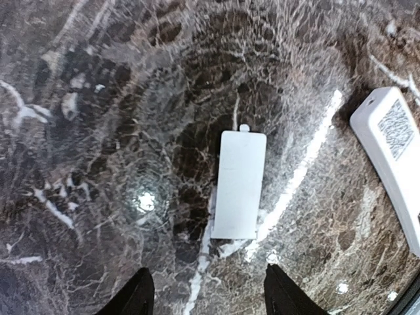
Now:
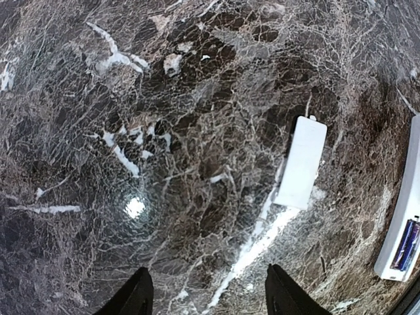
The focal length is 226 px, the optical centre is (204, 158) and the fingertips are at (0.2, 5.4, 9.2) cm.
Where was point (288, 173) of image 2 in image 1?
[220, 204]
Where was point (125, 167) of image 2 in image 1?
[60, 220]
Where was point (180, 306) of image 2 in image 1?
out of view
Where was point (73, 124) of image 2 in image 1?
[11, 185]
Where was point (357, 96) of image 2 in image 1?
[309, 81]
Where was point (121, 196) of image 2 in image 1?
[67, 246]
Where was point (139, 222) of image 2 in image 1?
[88, 267]
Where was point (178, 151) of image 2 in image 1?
[98, 199]
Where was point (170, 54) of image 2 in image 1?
[66, 94]
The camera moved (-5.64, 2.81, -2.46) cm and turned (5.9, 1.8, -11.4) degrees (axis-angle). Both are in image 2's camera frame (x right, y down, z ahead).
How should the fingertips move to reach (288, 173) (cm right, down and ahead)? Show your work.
In image 1: (220, 204)
Lens distortion: small
Without the rotation = (220, 204) rotated by (-5.9, -1.8, 11.4) degrees = (201, 230)
Disparity in x = 201 - 288 = -87 px
Pixels from centre = 201 - 204 = -3 px
Depth = (focal length * move right - pixels from centre * move ahead) / disparity = (226 * (-5.64) - (-3) * (-2.46)) / (-87) = (-1274.64 - 7.38) / (-87) = -1282.02 / (-87) = 14.7 cm
Right of the camera: about 5.7 cm
Down from the camera: about 1.0 cm
Offset = (right, down, depth) - fingertips = (5.7, 1.0, 14.7) - (0.2, 5.4, 9.2) = (5.5, -4.4, 5.5) cm
Between the fingers? no
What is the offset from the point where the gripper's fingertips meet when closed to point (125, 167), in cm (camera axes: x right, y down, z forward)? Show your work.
In image 1: (60, 220)
Lens distortion: too large to triangulate
Estimated depth: about 14.6 cm
Right of the camera: about -5.3 cm
Down from the camera: about 0.6 cm
Offset = (right, down, depth) - fingertips = (-5.3, 0.6, 14.6) - (0.2, 5.4, 9.2) = (-5.5, -4.8, 5.4) cm
Between the fingers? no
